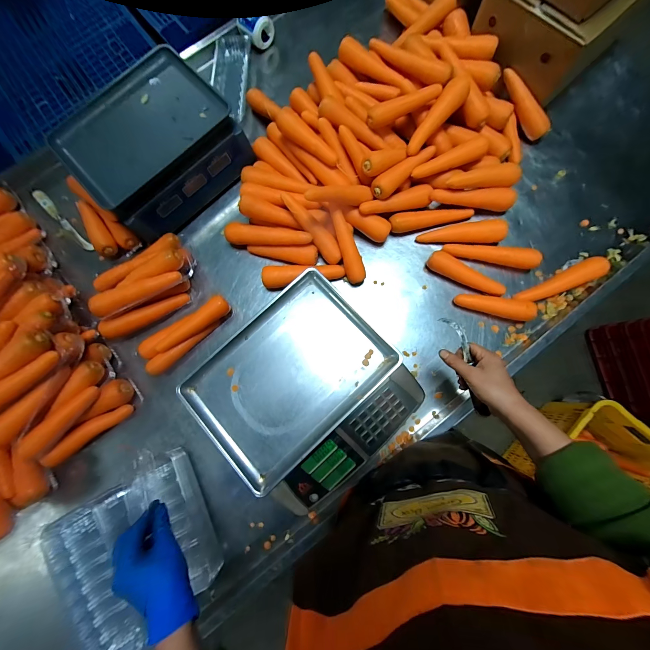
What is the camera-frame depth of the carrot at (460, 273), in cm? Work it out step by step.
Edge pixels: (429, 257), (502, 296)
Actual span parallel to the image plane ≈ 18.3 cm
Span in the image = √((502 − 429)² + (296 − 257)²) = 83 px
Focal length ≈ 280 px
Depth = focal length × actual span / span in the image = 280 × 18.3 / 83 = 61.7 cm
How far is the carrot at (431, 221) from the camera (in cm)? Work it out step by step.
Edge pixels: (391, 225), (474, 211)
Actual span parallel to the image plane ≈ 19.5 cm
Span in the image = √((474 − 391)² + (225 − 211)²) = 84 px
Depth = focal length × actual span / span in the image = 280 × 19.5 / 84 = 65.0 cm
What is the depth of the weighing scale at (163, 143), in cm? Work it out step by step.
Edge pixels: (94, 200), (219, 93)
Actual span parallel to the image plane ≈ 37.6 cm
Span in the image = √((219 − 94)² + (200 − 93)²) = 165 px
Depth = focal length × actual span / span in the image = 280 × 37.6 / 165 = 63.8 cm
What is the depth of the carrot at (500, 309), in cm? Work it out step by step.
Edge pixels: (452, 300), (537, 312)
Actual span parallel to the image plane ≈ 18.6 cm
Span in the image = √((537 − 452)² + (312 − 300)²) = 86 px
Depth = focal length × actual span / span in the image = 280 × 18.6 / 86 = 60.6 cm
